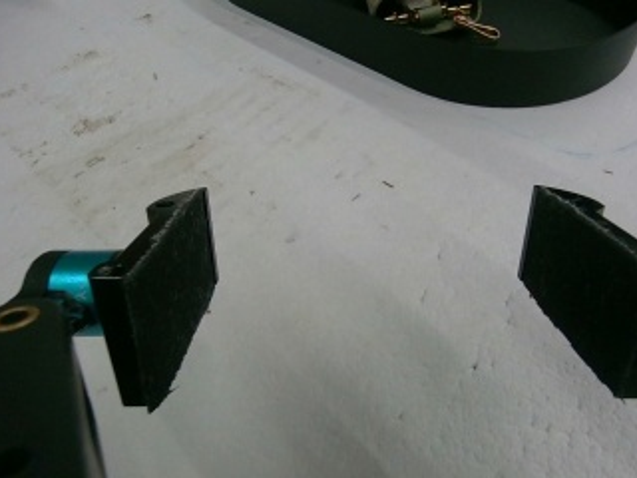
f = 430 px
How far away does point (472, 403) sit from the point where this was shot?
~12.3 centimeters
Compute the depth of point (434, 293) in camera coordinates.
~14.6 centimeters
Of the two, point (438, 409) and point (279, 44), which is closest to the camera?
Point (438, 409)
